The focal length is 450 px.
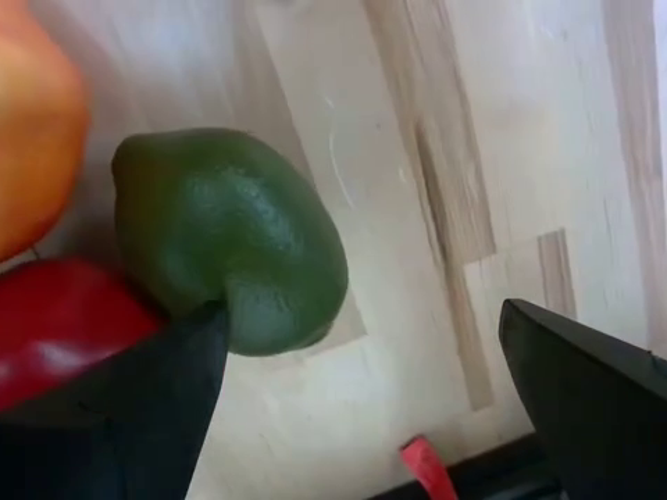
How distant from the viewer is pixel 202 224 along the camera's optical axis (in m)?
0.12

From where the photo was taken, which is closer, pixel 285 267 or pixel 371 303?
pixel 285 267

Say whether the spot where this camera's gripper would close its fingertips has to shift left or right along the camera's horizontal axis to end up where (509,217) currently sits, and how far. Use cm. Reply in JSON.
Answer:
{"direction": "right", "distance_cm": 5.6}

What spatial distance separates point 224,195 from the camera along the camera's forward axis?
11.7 cm

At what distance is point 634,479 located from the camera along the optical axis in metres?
0.07

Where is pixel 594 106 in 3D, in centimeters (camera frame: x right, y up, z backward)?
(9.4, 5.2, -16.2)

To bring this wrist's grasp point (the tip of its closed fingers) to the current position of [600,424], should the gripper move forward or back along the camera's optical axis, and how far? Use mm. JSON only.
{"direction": "back", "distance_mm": 35}

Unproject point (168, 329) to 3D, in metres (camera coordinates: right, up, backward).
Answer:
(-0.031, -0.015, -0.087)

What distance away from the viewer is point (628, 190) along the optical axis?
175 mm

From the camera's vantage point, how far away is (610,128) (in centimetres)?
16.6

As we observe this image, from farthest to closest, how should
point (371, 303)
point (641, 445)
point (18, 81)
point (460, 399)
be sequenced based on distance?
point (460, 399) → point (371, 303) → point (18, 81) → point (641, 445)

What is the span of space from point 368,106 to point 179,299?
0.09 m

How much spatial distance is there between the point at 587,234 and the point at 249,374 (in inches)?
5.69

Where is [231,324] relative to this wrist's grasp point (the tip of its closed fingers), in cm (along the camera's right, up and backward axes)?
(-3.8, -0.2, -1.2)

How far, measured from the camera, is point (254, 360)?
0.18m

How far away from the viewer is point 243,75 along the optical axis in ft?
0.47

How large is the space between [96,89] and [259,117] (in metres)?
0.05

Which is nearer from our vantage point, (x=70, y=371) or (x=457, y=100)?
(x=70, y=371)

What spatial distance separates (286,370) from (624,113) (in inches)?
6.29

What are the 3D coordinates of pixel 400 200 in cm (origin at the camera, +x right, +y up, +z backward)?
(2.4, 1.8, -16.4)

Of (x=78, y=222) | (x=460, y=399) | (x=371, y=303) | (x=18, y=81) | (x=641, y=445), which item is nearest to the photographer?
(x=641, y=445)

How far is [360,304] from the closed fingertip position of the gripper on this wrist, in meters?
0.07

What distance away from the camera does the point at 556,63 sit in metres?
0.15

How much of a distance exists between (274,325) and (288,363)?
0.199ft

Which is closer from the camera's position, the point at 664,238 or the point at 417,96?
the point at 417,96

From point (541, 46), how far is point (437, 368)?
0.13m

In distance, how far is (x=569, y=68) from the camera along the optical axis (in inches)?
6.16
